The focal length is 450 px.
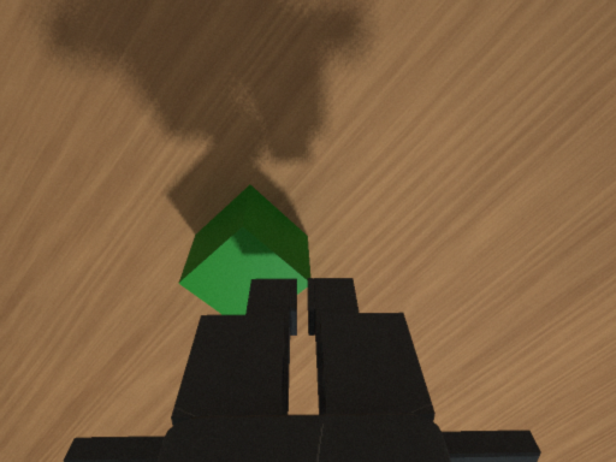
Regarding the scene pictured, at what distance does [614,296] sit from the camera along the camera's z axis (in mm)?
221

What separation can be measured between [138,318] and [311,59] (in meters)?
0.145

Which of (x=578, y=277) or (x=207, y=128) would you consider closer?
(x=207, y=128)

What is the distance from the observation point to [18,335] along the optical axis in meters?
0.219

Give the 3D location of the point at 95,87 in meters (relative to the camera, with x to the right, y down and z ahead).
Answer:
(-0.077, -0.052, 0.161)

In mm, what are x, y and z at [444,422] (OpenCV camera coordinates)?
(82, 115, 267)

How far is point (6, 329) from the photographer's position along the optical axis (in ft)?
0.712

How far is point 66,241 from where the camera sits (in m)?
0.193

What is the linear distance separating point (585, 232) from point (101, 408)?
26.4 centimetres

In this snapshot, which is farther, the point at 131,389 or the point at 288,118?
the point at 131,389

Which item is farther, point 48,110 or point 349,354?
point 48,110

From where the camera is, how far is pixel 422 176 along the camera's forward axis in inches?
7.24

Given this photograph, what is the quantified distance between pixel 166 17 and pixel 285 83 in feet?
0.149

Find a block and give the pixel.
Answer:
(244, 253)

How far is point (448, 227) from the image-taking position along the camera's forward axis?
0.197 m

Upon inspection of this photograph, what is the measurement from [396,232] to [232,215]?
73 millimetres

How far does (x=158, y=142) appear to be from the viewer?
172mm

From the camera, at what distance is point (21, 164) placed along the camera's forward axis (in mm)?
175
